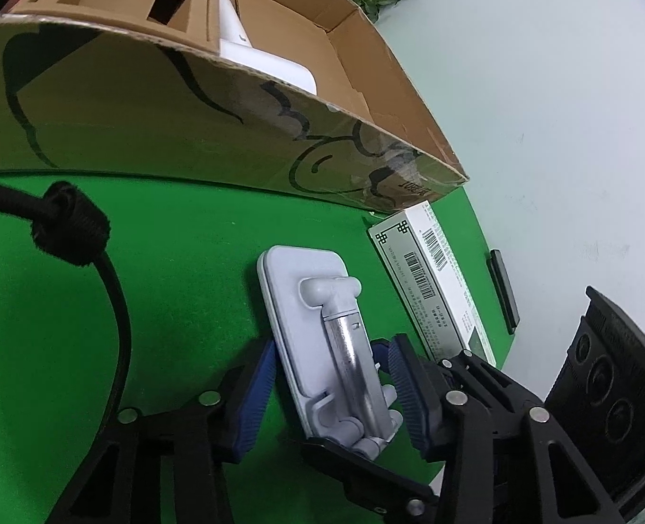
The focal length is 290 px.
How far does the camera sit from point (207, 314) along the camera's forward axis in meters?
0.115

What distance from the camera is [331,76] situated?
11.50 inches

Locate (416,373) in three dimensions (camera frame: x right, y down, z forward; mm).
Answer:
(32, 39, 92)

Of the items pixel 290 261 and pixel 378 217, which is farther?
pixel 378 217

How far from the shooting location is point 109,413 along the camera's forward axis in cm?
6.9

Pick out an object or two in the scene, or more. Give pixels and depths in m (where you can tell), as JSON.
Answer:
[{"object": "stand", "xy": [329, 345], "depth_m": 0.133}, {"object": "black cable", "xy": [111, 297]}]

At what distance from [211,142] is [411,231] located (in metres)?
0.148

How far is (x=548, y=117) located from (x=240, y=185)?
0.735m

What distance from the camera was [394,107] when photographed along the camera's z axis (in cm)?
29.2

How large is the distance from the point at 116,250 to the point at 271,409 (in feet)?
0.312

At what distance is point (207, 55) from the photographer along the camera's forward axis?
6.5 cm

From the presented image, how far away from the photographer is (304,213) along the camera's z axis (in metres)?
0.181

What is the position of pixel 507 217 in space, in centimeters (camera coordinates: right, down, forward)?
(43.3, -10.6, 57.7)

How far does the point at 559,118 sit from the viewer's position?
17.81 inches

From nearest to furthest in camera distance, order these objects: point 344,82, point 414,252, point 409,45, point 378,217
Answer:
point 414,252
point 378,217
point 344,82
point 409,45

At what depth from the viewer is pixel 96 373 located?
0.241 feet

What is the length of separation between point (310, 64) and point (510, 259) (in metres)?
0.588

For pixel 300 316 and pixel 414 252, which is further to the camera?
pixel 414 252
